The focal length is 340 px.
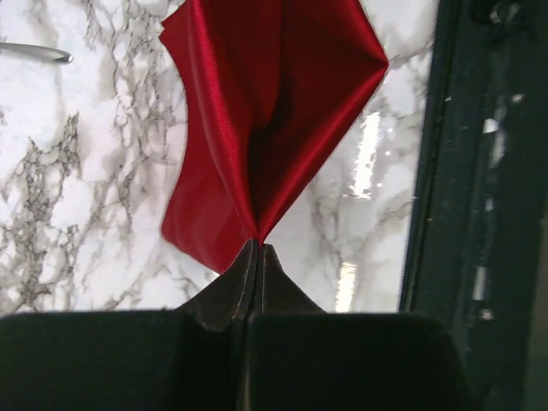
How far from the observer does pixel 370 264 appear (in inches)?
13.94

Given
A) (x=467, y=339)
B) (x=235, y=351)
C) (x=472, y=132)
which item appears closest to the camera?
(x=235, y=351)

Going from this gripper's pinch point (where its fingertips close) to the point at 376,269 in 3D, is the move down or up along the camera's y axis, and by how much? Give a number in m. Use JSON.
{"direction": "down", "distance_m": 0.044}

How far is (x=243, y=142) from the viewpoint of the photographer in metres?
0.15

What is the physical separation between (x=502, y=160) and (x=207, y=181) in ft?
1.04

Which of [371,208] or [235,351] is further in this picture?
[371,208]

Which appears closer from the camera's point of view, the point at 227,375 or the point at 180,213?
the point at 227,375

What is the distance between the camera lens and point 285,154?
156 millimetres

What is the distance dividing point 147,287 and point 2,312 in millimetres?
152

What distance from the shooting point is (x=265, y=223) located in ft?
0.47

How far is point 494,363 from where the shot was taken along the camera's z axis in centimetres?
34.3

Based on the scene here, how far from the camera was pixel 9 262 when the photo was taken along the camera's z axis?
348mm

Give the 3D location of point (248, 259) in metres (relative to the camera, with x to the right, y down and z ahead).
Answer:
(-0.010, 0.017, 0.118)

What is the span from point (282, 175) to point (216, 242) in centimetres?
19.8

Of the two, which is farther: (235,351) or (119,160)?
(119,160)

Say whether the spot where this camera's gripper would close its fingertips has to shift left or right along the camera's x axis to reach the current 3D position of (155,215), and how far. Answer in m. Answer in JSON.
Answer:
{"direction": "left", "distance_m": 0.122}

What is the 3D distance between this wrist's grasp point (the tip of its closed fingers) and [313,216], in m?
0.21

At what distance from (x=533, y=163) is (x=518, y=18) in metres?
0.17

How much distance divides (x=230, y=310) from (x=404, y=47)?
0.40 meters

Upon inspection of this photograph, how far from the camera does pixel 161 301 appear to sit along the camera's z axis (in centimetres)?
34.7

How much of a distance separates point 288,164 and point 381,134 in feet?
0.81

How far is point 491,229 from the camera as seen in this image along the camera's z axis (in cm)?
35.7

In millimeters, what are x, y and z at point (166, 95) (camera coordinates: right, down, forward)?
(-120, -125, 366)

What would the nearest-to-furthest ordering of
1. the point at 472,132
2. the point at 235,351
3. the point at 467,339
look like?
the point at 235,351 < the point at 467,339 < the point at 472,132

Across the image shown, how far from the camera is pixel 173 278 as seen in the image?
34.9cm

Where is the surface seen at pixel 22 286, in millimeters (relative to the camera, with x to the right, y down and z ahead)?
(-265, 80, 346)

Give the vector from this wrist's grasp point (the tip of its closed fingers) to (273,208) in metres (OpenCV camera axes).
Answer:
(0.005, -0.019, -0.004)
